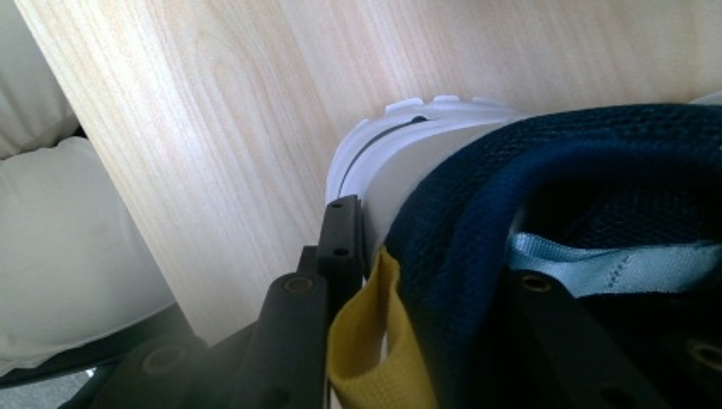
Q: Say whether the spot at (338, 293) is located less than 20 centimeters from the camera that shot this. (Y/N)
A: Y
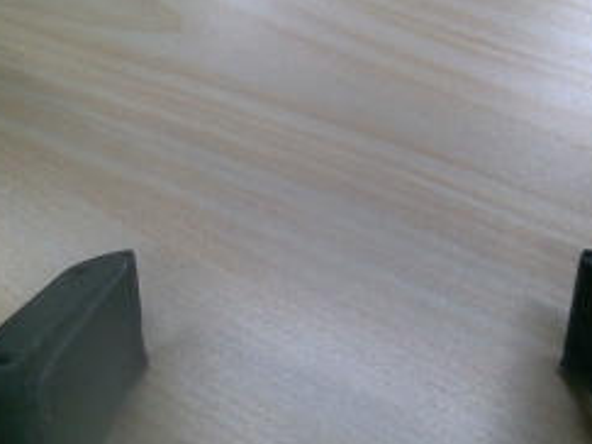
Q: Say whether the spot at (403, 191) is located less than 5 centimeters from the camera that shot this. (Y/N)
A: N
